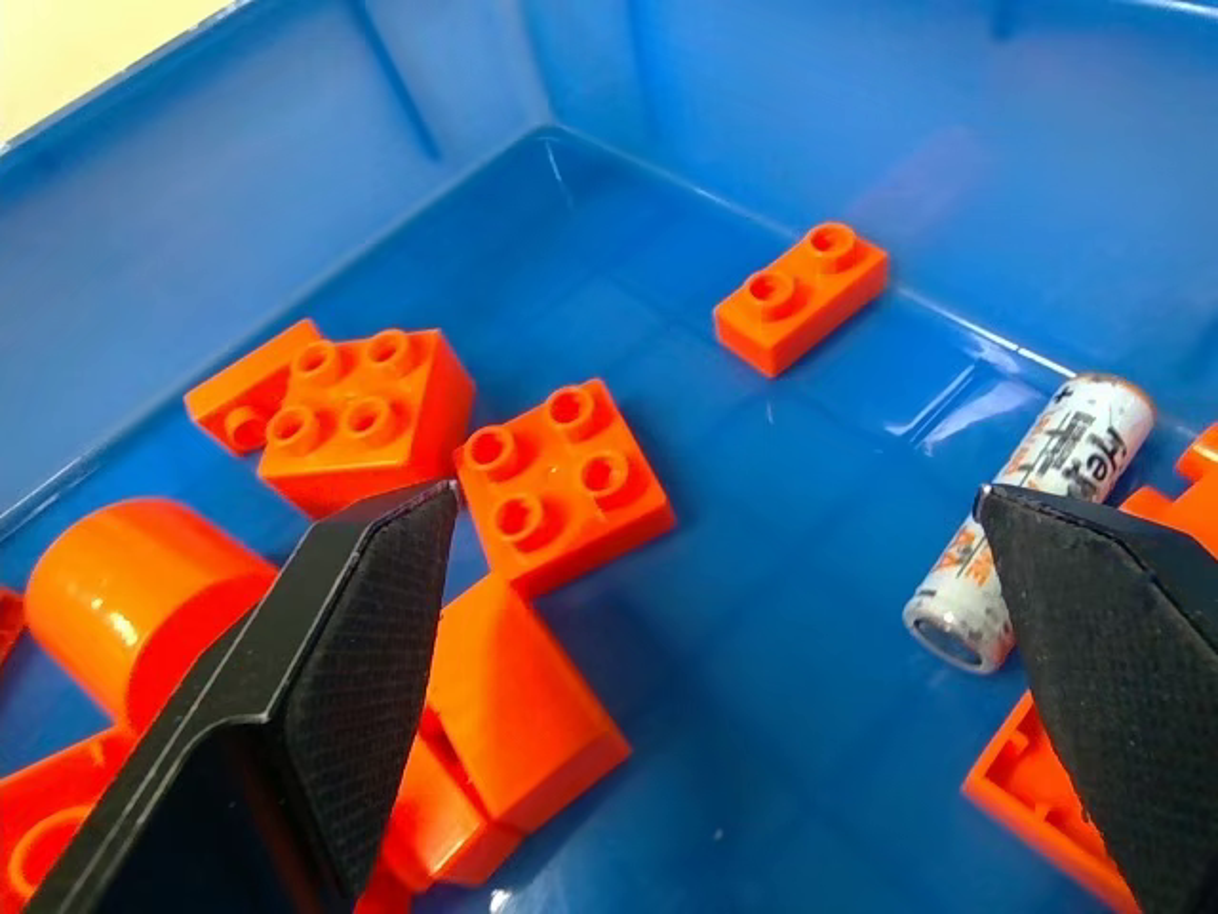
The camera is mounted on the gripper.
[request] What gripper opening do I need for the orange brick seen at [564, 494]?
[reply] 1.2 inches.
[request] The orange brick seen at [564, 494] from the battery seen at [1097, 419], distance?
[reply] 3.3 inches.
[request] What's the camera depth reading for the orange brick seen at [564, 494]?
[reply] 5.1 inches.
